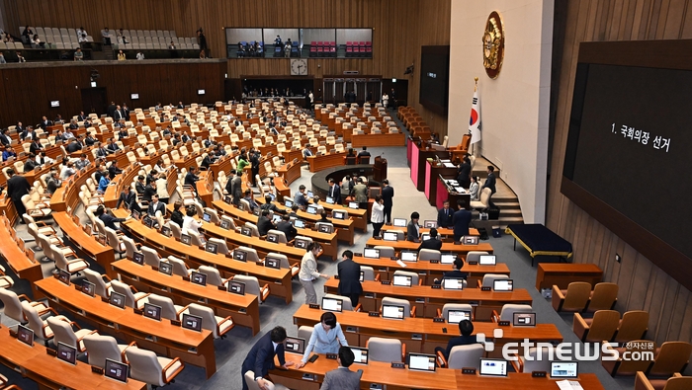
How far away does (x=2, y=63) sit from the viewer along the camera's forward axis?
19656 millimetres

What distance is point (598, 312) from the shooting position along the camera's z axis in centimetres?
756

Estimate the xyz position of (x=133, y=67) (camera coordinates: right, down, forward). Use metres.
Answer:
(-11.97, -7.20, 27.83)

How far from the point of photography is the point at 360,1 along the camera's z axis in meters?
33.1

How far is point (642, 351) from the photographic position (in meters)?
7.05

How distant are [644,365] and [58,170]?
52.6ft

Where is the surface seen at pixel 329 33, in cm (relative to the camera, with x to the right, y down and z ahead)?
(-115, -1143, 3475)

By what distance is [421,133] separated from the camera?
25078 millimetres

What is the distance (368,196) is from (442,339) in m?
8.04

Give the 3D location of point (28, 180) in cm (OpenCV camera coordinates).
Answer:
(-905, -42, 1405)

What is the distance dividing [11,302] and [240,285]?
3230 mm

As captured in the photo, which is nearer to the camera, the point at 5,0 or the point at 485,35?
the point at 485,35

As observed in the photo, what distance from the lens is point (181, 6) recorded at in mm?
32281

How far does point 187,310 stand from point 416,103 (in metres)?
24.8

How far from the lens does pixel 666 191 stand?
7.06 metres

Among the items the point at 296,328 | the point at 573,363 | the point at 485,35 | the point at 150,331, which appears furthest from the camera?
the point at 485,35

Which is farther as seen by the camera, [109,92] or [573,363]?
[109,92]

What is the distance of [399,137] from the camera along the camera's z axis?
963 inches

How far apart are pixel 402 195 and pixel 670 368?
1004 cm

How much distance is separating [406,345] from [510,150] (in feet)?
28.2

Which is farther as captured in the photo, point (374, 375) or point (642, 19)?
point (642, 19)

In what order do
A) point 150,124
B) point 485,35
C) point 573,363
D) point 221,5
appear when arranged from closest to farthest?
point 573,363, point 485,35, point 150,124, point 221,5

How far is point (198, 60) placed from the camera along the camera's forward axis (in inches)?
1213
